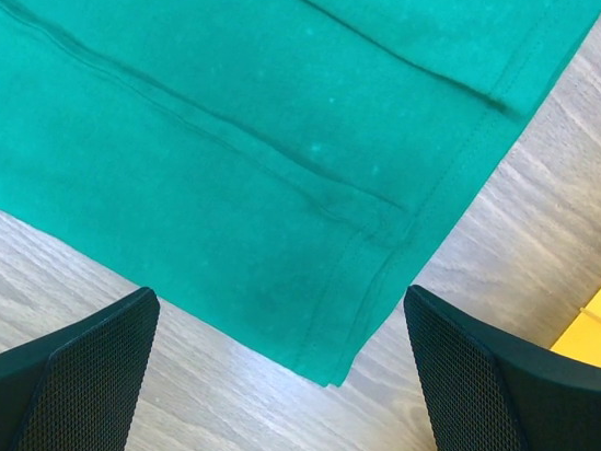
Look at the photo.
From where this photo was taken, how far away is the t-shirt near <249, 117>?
213 millimetres

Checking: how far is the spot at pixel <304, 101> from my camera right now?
212 millimetres

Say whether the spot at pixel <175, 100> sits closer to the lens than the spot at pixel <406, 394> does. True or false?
True

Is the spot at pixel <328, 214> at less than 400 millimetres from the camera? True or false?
True

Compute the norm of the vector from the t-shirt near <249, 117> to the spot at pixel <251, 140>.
11 millimetres

